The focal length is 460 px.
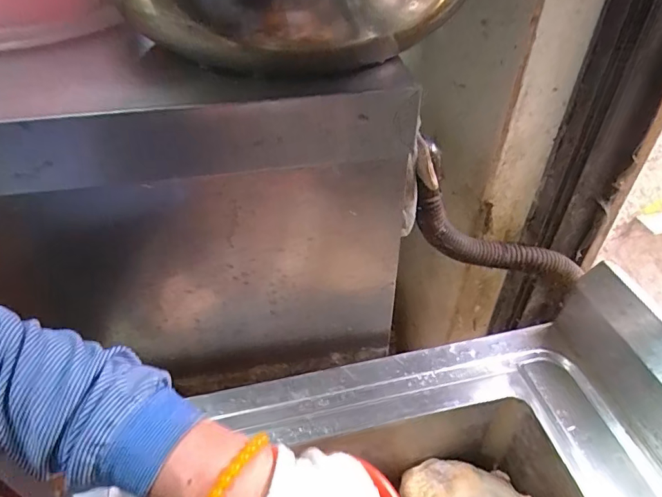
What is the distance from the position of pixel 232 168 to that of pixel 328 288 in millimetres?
182

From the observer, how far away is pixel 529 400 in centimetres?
52.2

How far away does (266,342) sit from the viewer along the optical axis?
537 mm

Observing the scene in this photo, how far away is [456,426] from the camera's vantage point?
1.828ft

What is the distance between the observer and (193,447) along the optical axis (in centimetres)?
28.7

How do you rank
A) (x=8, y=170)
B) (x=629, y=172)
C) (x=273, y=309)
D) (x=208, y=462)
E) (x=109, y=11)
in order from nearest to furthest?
1. (x=208, y=462)
2. (x=8, y=170)
3. (x=109, y=11)
4. (x=273, y=309)
5. (x=629, y=172)

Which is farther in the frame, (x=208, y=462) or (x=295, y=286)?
(x=295, y=286)

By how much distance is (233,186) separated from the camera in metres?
0.38

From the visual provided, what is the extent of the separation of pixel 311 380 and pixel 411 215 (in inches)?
8.68

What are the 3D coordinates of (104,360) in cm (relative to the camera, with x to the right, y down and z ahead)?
(-15.0, 7.4, 30.6)

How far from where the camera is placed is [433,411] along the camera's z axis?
51.9cm

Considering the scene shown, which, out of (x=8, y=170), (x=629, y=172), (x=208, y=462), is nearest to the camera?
(x=208, y=462)

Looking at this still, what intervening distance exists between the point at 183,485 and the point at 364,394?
0.939 feet

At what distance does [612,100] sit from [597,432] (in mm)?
360

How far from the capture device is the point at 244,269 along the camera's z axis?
455 mm

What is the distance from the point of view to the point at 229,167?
14.32 inches

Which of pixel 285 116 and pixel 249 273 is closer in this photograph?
pixel 285 116

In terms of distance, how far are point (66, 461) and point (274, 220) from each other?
232mm

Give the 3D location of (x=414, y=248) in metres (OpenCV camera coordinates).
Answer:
(0.150, -0.001, 0.830)

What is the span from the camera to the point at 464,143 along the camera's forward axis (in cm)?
60.6

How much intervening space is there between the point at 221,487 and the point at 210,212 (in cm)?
21.6

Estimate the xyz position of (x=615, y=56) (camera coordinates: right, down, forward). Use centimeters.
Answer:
(28.5, -19.2, 46.3)
